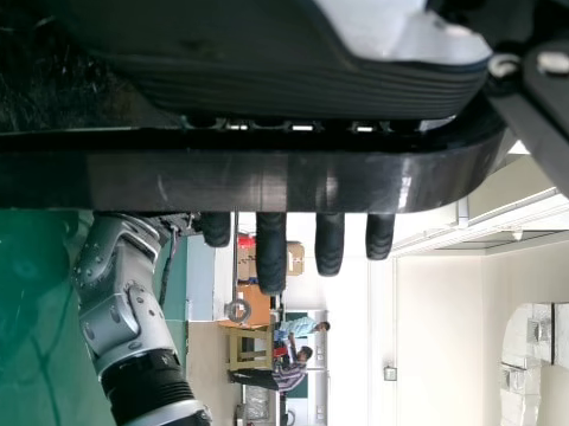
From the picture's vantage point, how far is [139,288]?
1.044ft

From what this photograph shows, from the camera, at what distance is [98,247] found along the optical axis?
0.32 meters

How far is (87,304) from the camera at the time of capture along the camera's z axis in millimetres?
315

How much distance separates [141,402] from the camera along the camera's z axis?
28.7 cm

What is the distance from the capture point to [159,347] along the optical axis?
0.31 meters

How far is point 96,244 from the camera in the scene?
32.5cm

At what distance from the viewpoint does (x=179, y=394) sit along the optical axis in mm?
297

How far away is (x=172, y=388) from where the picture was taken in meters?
0.30
